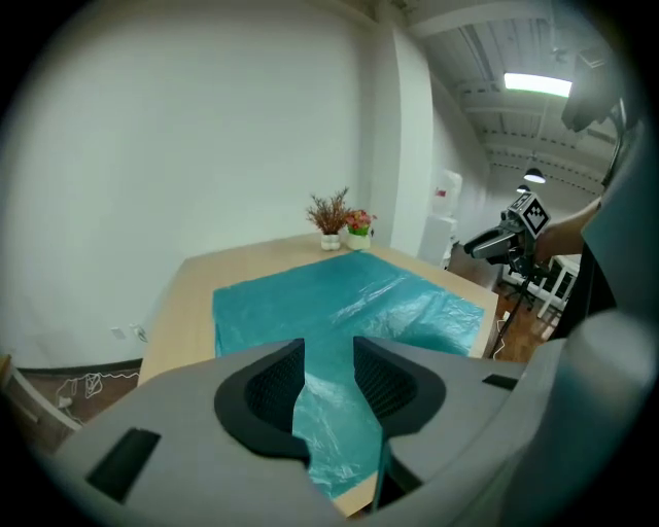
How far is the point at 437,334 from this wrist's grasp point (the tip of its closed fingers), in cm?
34.2

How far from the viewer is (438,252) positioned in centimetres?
143.6

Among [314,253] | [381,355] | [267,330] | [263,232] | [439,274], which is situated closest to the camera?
[381,355]

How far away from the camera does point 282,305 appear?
16.41 inches

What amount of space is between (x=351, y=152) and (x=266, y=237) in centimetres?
84.0

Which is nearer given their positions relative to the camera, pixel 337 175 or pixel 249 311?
pixel 249 311

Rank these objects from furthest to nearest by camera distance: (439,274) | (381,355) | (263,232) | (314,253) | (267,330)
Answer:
(263,232), (314,253), (439,274), (267,330), (381,355)

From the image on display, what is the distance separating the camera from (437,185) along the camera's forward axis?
1285mm

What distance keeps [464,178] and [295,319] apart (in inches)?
143.84

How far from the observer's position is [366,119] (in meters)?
0.916

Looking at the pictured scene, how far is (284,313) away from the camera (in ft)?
1.271

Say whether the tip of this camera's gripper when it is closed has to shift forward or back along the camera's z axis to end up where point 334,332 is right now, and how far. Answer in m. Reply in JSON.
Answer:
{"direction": "forward", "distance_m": 0.224}

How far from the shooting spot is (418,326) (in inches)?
13.14

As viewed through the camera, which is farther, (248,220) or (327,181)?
(327,181)

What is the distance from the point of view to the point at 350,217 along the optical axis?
678mm

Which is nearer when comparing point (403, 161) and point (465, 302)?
point (465, 302)

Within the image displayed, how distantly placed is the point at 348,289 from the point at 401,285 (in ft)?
0.593

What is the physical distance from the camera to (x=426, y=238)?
1477 millimetres

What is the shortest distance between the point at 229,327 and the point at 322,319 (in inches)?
9.38

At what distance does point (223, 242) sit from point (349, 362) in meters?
0.878

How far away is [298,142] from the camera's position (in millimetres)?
782

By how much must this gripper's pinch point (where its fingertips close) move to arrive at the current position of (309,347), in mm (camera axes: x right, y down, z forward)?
(-47, 128, 190)

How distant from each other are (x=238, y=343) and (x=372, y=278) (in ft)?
1.468

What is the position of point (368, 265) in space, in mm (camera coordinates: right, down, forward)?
(164, 16, 629)

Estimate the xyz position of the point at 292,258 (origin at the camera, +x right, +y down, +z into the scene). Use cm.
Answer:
(-15.8, -1.0, 68.7)

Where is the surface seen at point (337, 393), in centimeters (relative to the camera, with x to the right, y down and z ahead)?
(1.5, 22.4, 21.5)

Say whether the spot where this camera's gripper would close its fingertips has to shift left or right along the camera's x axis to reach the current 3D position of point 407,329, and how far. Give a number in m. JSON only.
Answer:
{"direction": "right", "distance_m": 0.180}
